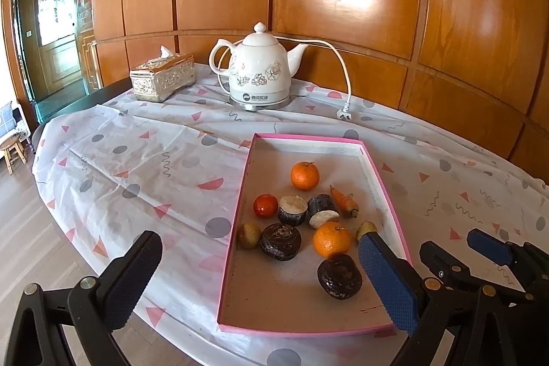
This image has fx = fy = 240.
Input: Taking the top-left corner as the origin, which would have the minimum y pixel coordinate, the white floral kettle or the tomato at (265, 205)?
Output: the white floral kettle
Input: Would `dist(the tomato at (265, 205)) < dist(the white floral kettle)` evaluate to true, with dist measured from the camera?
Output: yes
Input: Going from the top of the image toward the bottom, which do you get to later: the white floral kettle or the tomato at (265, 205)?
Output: the tomato
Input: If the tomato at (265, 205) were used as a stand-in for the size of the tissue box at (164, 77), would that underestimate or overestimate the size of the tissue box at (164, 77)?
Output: underestimate
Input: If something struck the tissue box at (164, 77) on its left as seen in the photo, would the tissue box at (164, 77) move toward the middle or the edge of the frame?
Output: the middle
